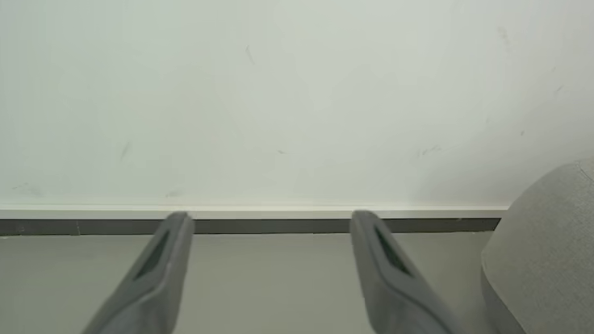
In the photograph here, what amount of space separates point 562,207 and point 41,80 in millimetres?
781

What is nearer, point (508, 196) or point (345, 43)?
point (345, 43)

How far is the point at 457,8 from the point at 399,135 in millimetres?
232

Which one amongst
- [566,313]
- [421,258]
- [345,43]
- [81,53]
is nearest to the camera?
[566,313]

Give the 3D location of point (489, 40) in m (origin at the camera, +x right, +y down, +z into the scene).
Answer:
(0.326, -0.214, 0.704)

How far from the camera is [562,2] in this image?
0.692m

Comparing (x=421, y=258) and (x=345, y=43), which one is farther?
(x=421, y=258)

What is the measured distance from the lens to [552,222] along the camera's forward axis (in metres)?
0.559

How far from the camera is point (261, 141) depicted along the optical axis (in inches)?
28.45

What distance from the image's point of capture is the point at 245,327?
631 mm

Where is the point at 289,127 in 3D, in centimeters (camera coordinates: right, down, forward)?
(-1.4, -7.1, 71.7)

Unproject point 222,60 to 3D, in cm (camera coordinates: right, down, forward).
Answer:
(-11.9, -16.9, 63.1)

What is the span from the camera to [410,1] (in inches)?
25.34

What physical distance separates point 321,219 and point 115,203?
417mm

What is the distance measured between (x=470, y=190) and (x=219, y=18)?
63.6 cm

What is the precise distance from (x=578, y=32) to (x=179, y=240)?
2.816ft

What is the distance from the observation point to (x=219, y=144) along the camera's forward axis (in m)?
0.707

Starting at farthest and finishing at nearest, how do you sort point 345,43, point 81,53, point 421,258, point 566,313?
point 421,258 → point 345,43 → point 81,53 → point 566,313

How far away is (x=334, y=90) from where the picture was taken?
2.287 feet

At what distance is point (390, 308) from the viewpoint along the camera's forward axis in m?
0.084

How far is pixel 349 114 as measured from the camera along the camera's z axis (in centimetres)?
72.7

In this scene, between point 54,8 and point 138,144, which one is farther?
point 138,144

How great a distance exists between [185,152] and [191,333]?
313mm
